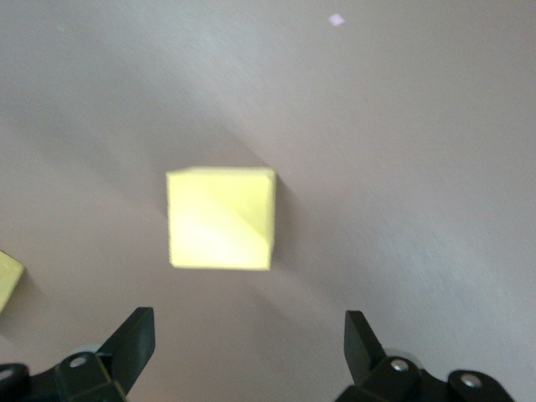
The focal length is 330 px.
**How much further along its pointing direction must the tool tip go to reach the level of the yellow block at (220, 207)? Roughly is fine.**
roughly 4 centimeters

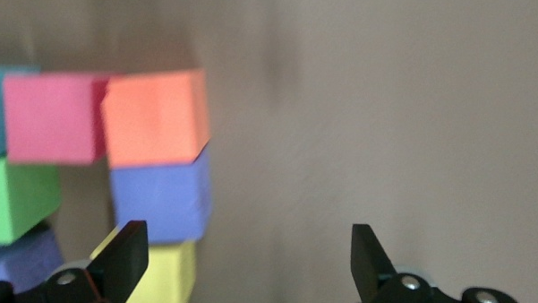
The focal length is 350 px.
**How much further along its pointing direction must the tool tip go to reach the level of the red block at (53, 122)? Roughly is fine.**
roughly 7 centimeters

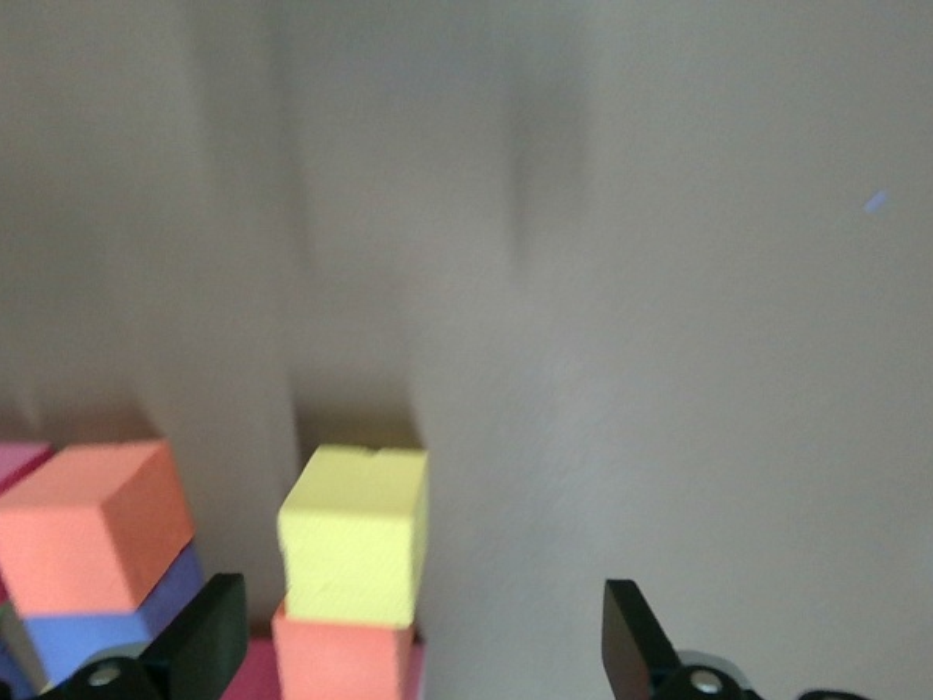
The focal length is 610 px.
**How much further along its pointing direction must the tool tip go to reach the level of the yellow block at (353, 516)? Roughly is fine.**
roughly 9 centimeters

